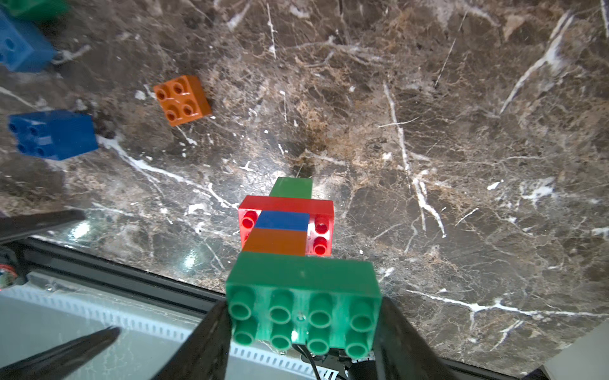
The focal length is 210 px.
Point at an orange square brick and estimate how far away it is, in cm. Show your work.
Pixel: (180, 95)
Opposite edges: (162, 107), (204, 92)
Span in the image = √((204 - 162)² + (107 - 92)²) = 45 px
Actual span ≈ 3.6 cm
Depth = focal length · actual span / span in the image = 210 · 3.6 / 45 = 16.8 cm
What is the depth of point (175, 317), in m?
0.323
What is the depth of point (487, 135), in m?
0.196
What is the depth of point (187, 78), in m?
0.174
